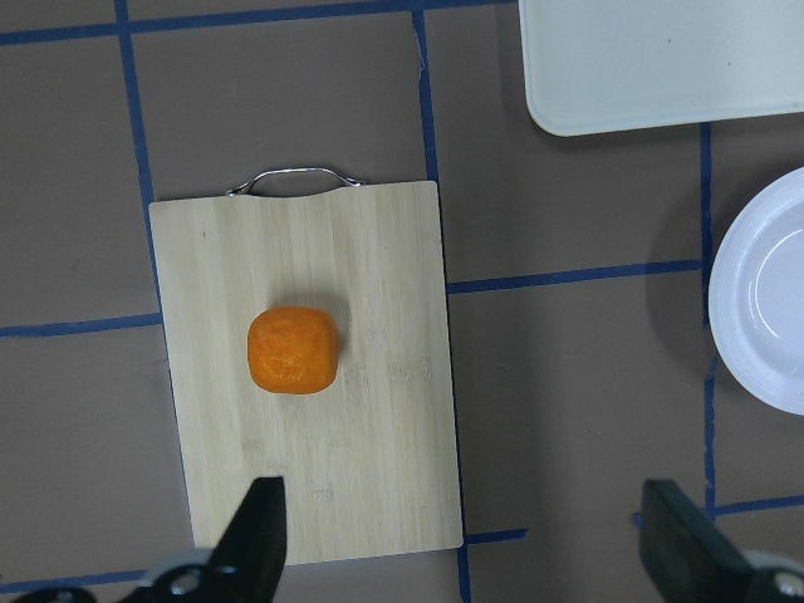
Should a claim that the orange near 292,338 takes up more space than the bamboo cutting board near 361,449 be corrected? yes
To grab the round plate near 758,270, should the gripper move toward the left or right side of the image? right
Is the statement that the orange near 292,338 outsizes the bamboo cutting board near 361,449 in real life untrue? yes
